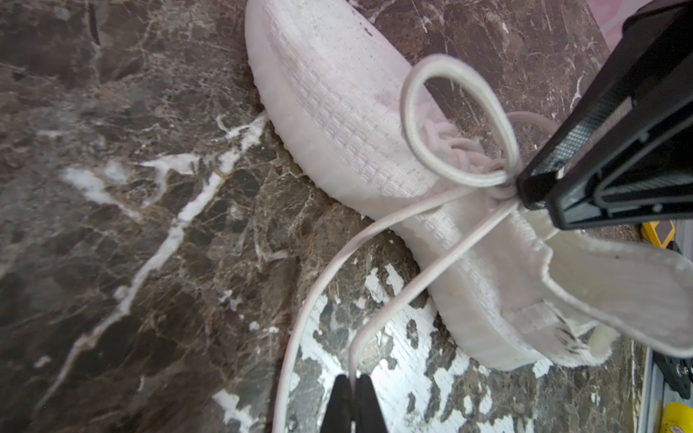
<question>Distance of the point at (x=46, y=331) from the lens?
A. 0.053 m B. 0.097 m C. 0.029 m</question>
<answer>B.</answer>
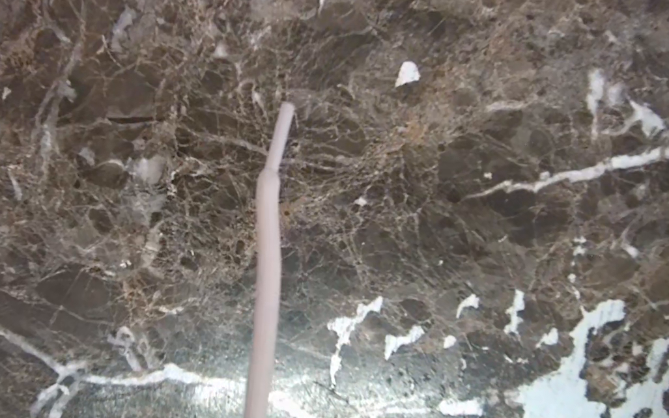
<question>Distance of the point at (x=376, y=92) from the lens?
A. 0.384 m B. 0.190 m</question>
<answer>B.</answer>
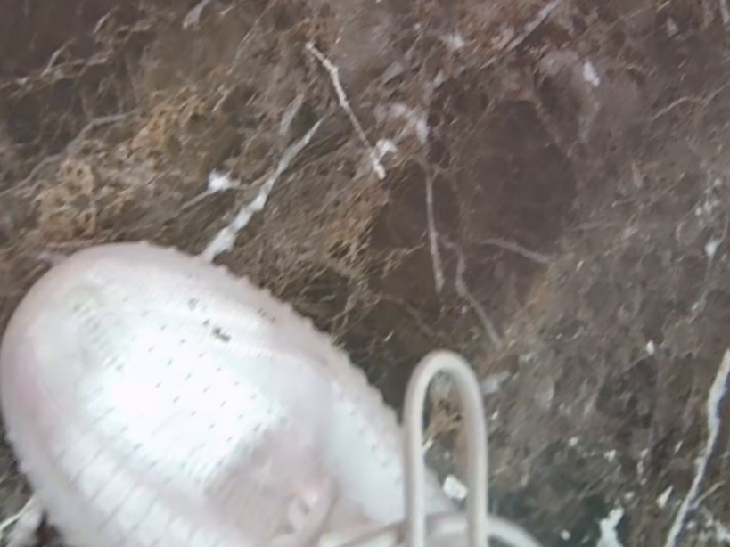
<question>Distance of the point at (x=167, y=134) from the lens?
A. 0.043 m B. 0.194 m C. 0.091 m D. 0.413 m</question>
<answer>B.</answer>
